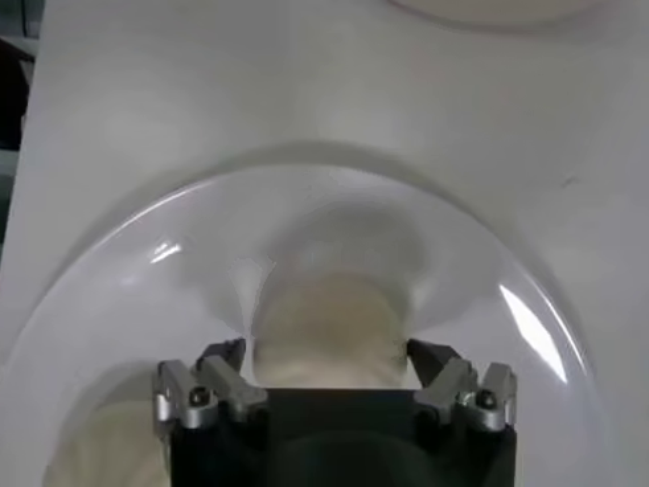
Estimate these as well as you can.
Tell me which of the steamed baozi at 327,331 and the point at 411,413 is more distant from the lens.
The more distant is the steamed baozi at 327,331.
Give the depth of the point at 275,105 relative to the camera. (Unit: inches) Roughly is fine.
About 10 in.
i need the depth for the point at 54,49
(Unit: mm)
Looks like 262 mm.
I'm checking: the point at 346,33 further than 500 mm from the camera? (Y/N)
N
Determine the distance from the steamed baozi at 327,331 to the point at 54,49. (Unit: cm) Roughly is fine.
Around 24 cm, point to point.
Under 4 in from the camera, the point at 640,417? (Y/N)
N
